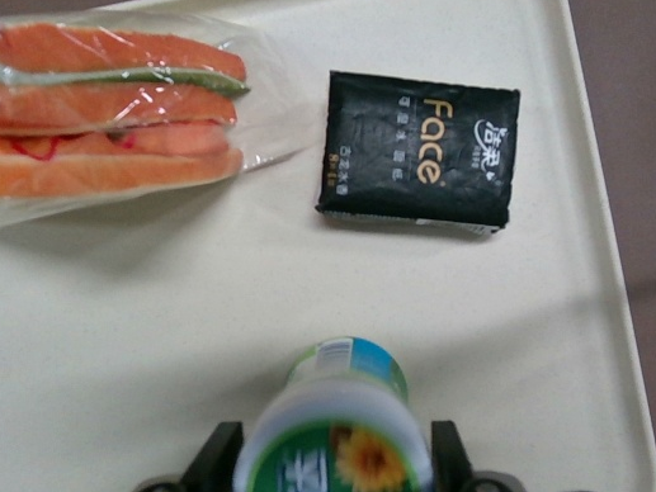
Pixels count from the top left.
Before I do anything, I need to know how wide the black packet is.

7.0 centimeters

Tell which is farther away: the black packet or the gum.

the black packet

